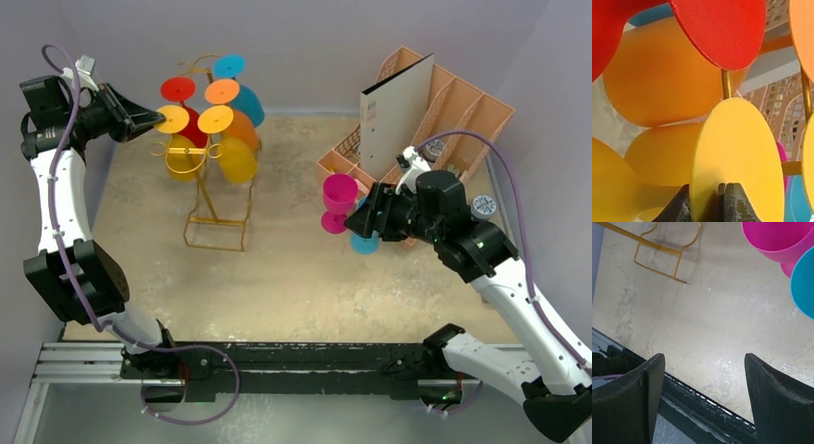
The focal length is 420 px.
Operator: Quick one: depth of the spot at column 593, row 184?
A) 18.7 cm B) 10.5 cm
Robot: A
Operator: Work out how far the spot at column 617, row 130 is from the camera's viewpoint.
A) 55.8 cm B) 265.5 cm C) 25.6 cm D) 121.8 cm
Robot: A
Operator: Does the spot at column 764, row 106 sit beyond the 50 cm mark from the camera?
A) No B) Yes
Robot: B
